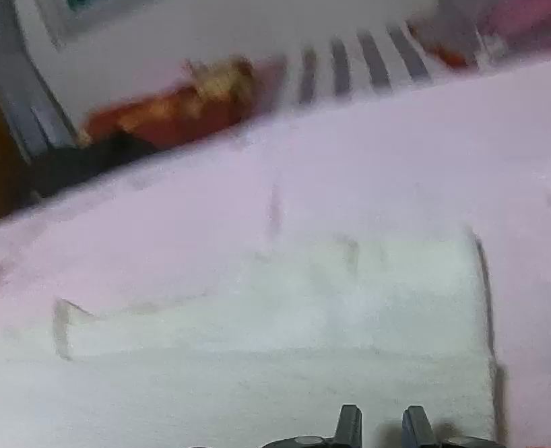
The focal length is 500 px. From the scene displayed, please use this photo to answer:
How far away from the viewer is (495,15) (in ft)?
3.844

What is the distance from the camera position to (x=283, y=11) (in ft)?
6.016

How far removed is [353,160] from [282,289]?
143 mm

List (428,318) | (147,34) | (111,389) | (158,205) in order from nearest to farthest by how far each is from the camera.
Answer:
(428,318) → (111,389) → (158,205) → (147,34)

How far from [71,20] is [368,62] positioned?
1270 mm

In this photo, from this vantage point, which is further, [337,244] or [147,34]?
[147,34]

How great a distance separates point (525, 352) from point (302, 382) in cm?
10.3

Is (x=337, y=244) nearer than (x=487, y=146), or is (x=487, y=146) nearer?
(x=337, y=244)

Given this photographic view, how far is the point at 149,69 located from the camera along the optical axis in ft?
6.455

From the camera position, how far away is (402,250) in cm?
26.7

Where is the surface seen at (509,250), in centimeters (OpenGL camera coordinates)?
(12.7, -1.3, -25.3)

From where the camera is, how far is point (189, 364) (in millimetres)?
257

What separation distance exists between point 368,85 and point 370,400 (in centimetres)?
124.6

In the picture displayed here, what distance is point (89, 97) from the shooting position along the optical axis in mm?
2027

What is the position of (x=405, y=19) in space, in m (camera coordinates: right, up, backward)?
(0.468, 0.815, -1.803)

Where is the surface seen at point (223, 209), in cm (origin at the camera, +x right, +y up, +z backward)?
(-4.0, 1.2, -38.7)

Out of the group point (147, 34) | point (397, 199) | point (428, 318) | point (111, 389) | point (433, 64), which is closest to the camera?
point (428, 318)

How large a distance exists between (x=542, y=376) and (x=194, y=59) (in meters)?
1.957

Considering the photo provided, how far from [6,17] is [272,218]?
2.025m

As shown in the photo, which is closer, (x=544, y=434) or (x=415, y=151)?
(x=544, y=434)

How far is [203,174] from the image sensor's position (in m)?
0.454

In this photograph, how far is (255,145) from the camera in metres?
0.467

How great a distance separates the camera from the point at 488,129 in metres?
0.357
